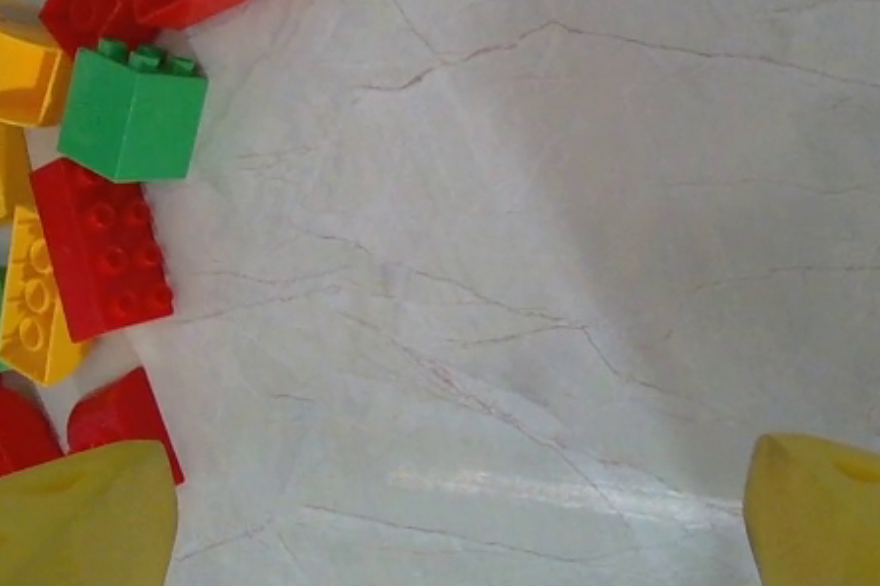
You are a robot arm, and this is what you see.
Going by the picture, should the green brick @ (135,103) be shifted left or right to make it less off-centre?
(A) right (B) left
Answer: A
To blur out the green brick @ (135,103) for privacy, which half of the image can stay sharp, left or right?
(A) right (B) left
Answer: A
